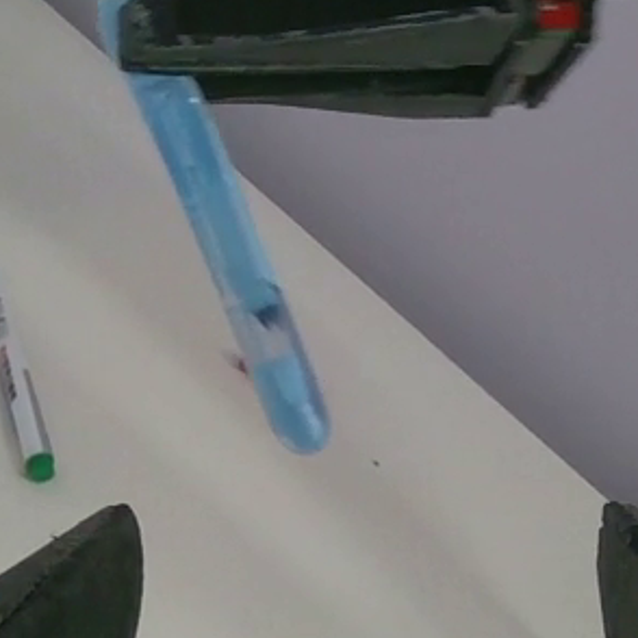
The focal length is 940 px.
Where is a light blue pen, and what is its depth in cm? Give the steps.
Location: (168, 94)
Endpoints: (161, 77), (315, 450)
Span in pixels = √((315 − 161)² + (450 − 77)²) = 404 px
Real span ≈ 9.0 cm
Depth = focal length × real span / span in pixels = 940 × 9.0 / 404 = 20.9 cm
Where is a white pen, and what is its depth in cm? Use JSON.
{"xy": [7, 354], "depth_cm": 38.2}
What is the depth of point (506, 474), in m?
0.57
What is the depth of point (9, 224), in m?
0.46
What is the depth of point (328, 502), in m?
0.45
